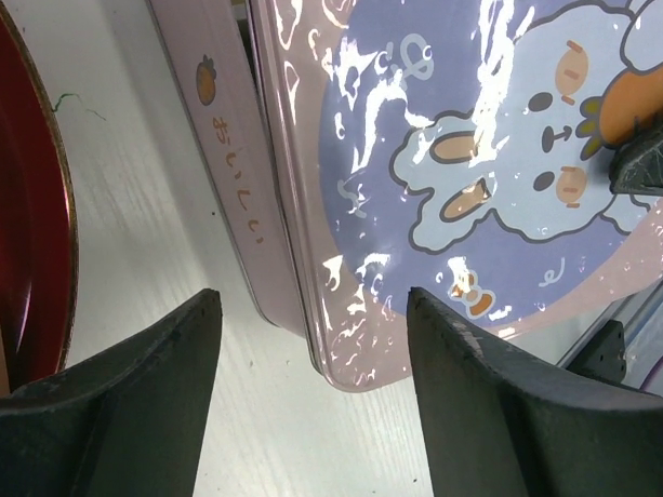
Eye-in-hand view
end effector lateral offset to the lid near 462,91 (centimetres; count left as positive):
-4.9
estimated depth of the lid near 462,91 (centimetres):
15.3
